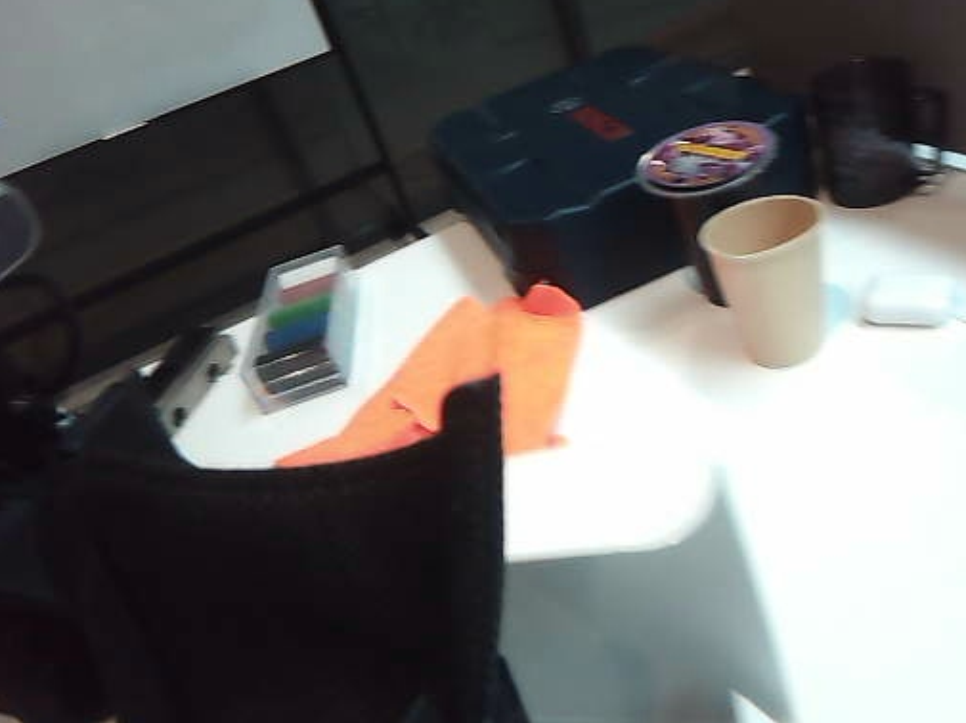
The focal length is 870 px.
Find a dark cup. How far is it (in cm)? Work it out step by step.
Location: (873, 113)
Edges: (879, 58), (879, 203)
Apparent size = 203 - 58 = 145 px
Real size ≈ 11.4 cm
Depth = focal length · real size / apparent size = 870 · 11.4 / 145 = 68.4 cm
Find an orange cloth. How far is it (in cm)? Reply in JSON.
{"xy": [519, 337], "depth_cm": 67.7}
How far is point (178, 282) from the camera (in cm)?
258.8
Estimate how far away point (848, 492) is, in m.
0.47
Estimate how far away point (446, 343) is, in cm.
70.0
